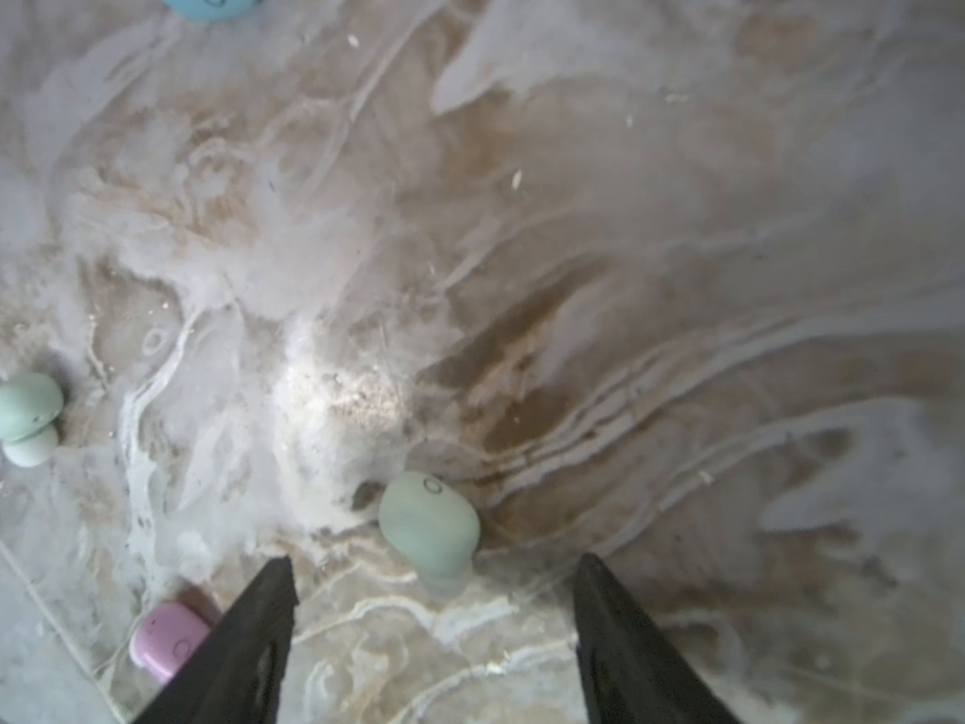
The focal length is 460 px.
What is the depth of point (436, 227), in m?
0.091
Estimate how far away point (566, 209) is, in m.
0.083
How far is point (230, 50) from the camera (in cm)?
9.6
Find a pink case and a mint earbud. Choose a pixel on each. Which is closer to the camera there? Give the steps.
Pink case: pixel (171, 632), depth: about 12.7 cm
Mint earbud: pixel (427, 515), depth: about 9.7 cm
Compare the depths: 9.7 < 12.7
Closer: mint earbud
